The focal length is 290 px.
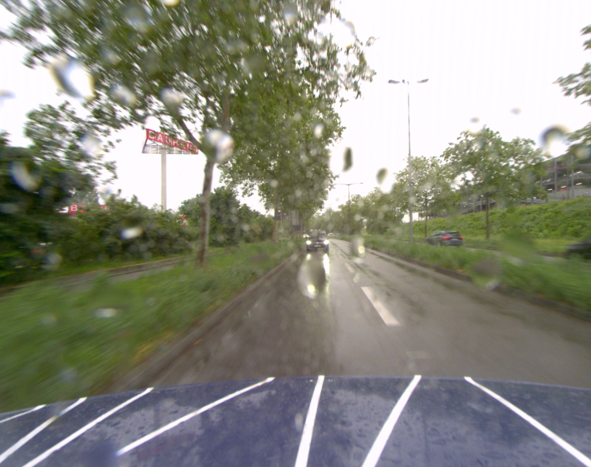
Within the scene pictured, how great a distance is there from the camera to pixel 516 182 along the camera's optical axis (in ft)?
68.8

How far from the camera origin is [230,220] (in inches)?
1256

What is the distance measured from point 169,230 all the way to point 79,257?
636cm

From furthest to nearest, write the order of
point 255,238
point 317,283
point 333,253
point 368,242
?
point 255,238, point 368,242, point 333,253, point 317,283

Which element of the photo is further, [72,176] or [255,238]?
[255,238]

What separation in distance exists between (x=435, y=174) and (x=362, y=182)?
1634 cm

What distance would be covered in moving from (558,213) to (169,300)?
154 ft

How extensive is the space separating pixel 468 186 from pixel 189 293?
91.0 ft

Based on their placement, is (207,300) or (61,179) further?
(61,179)

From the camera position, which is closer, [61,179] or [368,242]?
[61,179]

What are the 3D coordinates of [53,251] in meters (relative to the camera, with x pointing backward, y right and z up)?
(-13.72, -10.52, -0.79)

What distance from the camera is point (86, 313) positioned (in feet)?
18.7

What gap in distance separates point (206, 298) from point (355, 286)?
13.8ft

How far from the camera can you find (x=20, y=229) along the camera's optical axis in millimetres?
9464

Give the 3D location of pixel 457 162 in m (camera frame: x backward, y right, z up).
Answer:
(-23.26, 14.01, 6.06)

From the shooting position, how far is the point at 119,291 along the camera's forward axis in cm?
793

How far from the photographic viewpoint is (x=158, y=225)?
1951 centimetres

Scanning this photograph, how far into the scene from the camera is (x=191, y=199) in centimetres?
3290

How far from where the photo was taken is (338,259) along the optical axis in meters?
16.2

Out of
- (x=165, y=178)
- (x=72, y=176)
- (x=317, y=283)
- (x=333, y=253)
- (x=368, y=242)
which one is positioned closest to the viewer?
(x=317, y=283)

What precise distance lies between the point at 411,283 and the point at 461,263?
2.09 m

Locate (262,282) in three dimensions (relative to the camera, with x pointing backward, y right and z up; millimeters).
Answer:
(-9116, -966, -1549)

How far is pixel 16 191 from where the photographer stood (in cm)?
1055
